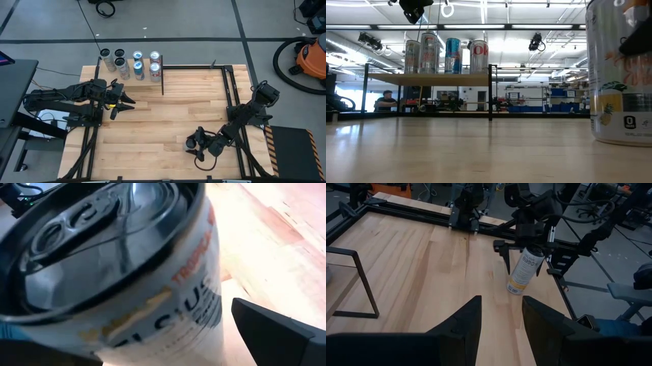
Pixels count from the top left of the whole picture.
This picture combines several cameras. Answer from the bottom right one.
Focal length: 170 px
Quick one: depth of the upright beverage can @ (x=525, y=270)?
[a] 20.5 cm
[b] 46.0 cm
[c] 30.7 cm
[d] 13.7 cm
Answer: [b]
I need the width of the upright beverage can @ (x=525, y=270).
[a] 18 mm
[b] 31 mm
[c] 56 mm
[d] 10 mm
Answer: [c]
